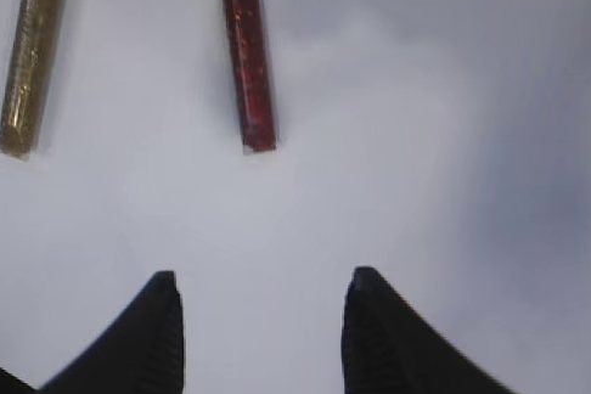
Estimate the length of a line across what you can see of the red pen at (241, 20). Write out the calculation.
Actual size ~ 1.4 cm
Opposite edges: (226, 23), (262, 18)
Apparent size = sqrt((262 - 226)**2 + (23 - 18)**2) = 36 px
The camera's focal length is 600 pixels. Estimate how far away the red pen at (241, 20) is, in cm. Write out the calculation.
Distance = focal length * actual size / apparent size = 600 * 1.4 / 36 = 23.3 cm
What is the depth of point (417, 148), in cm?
24.8
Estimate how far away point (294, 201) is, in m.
0.258
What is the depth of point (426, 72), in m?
0.239
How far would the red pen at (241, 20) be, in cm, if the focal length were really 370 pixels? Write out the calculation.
Distance = focal length * actual size / apparent size = 370 * 1.4 / 36 = 14.4 cm
